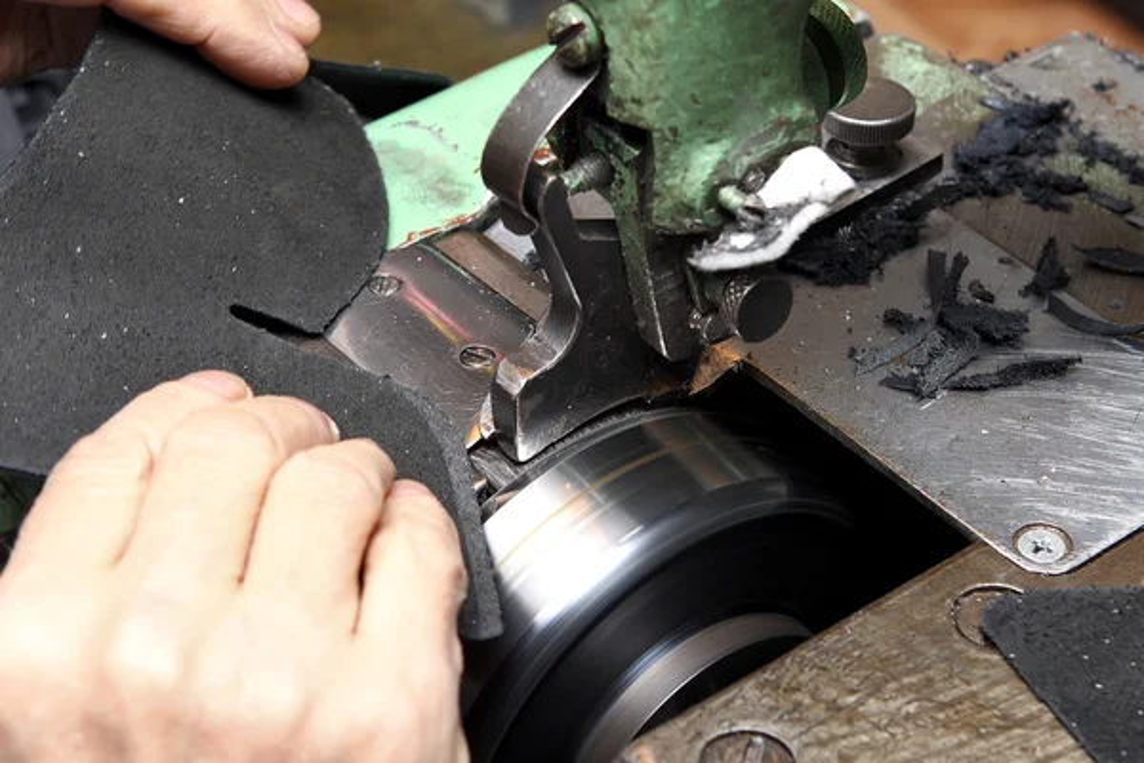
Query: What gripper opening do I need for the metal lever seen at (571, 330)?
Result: 0.024 m
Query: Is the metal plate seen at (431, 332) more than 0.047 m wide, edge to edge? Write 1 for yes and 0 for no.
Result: 0
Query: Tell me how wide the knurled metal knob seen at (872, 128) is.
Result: 0.024 m
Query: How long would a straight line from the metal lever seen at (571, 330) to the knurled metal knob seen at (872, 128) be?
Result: 0.106 m
